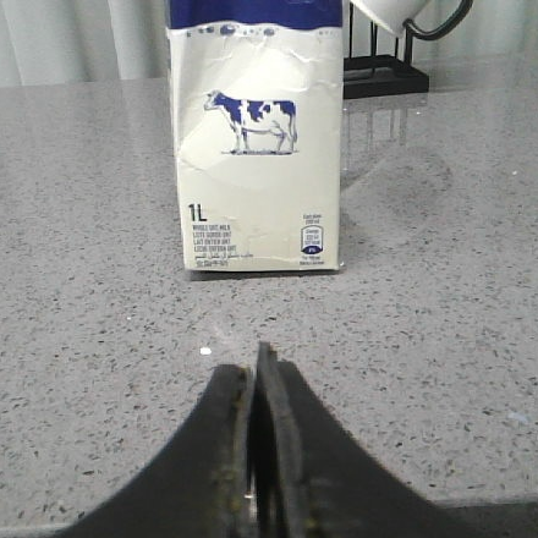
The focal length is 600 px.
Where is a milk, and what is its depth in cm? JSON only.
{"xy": [253, 147], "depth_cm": 25.8}
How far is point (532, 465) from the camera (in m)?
0.182
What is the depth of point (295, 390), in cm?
10.5
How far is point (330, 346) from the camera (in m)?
0.240
